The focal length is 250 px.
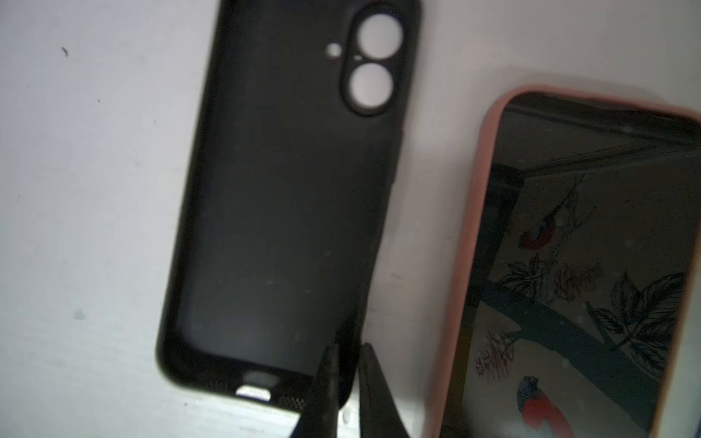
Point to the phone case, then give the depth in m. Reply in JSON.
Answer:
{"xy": [288, 197], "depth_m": 0.092}

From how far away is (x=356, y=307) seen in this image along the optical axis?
0.093m

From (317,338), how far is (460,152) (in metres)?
0.085

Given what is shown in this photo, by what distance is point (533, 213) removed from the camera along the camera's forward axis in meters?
0.083

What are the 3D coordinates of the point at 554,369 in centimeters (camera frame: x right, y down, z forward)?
(7.0, 5.0, 8.4)

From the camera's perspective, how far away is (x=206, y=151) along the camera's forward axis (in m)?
0.094

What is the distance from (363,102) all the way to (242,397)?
11.9 cm

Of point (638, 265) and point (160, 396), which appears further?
point (160, 396)

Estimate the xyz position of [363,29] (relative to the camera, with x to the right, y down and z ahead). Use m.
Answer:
(0.005, -0.066, 0.093)

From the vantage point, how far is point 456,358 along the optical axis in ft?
0.286

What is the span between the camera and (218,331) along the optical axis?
0.320 ft

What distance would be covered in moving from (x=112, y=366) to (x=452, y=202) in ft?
0.498

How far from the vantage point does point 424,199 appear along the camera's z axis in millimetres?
94

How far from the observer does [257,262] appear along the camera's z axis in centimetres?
9.3

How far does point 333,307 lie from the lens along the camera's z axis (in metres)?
0.092

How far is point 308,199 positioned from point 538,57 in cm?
9.8
